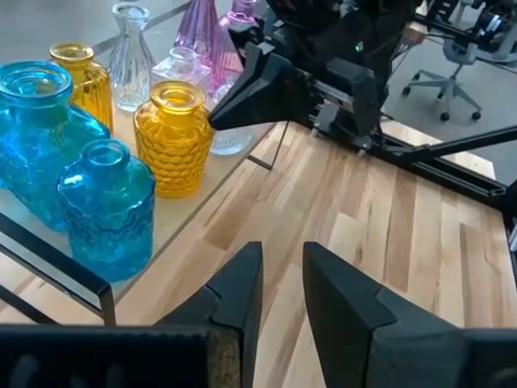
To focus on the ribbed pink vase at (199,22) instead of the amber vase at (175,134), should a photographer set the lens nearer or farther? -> farther
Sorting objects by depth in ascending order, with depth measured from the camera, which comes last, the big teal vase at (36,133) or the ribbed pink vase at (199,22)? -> the ribbed pink vase
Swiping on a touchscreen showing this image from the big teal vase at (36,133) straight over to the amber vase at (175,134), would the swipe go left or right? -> right
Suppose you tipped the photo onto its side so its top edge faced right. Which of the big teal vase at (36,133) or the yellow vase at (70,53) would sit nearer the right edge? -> the yellow vase
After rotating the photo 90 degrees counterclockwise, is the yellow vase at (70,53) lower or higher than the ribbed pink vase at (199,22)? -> lower
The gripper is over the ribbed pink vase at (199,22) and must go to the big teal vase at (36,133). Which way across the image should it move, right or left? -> left
